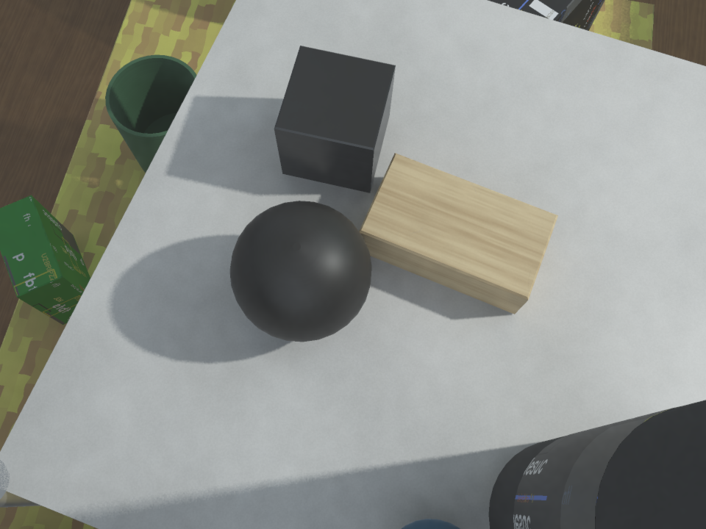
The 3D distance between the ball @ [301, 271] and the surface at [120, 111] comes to 391 millimetres.
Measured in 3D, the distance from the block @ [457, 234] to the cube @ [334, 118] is 68 millimetres.
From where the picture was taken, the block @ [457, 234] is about 270 millimetres away.
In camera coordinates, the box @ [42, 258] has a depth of 486 millimetres.
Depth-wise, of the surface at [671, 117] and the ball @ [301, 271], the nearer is the ball @ [301, 271].
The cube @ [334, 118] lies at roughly 267 millimetres from the camera.
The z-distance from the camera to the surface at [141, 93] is 574 millimetres.
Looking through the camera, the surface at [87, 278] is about 559 millimetres away.
